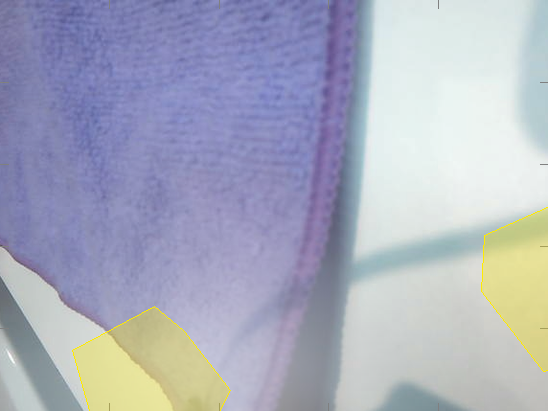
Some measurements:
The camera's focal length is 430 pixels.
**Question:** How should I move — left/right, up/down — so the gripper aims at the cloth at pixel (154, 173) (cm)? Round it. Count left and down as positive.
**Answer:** (2, -3)

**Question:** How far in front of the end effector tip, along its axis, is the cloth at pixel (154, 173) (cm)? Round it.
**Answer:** 5

